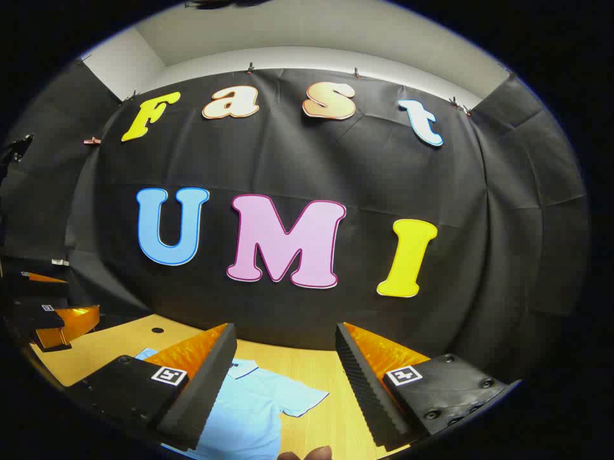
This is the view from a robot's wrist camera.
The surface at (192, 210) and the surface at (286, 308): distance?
484 mm.

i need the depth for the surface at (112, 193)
560 mm.

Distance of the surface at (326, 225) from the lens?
622 mm.

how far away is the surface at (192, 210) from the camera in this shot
599 mm.

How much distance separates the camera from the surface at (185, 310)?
632 mm.

